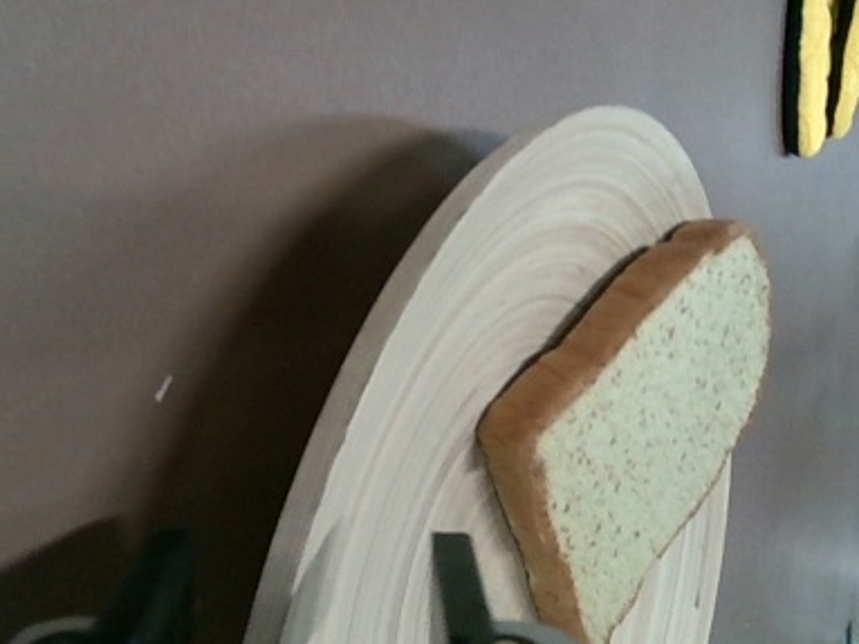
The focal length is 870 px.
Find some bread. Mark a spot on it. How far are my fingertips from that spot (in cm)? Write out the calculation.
Where the fingertips would meet: at (311, 578), depth ≈ 16.4 cm
Bread: at (611, 436), depth ≈ 27.2 cm
Forward = object depth − fingertip depth = 27.2 − 16.4 = 10.8 cm
Right of the fingertips ≈ 8.7 cm
Down from the fingertips ≈ -0.4 cm
Total distance = √(forward² + right² + down²) = √(10.8² + 8.7² + (-0.4)²) = 13.9 cm
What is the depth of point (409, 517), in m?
0.217
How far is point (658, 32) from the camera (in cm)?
38.9
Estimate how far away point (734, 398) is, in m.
0.332
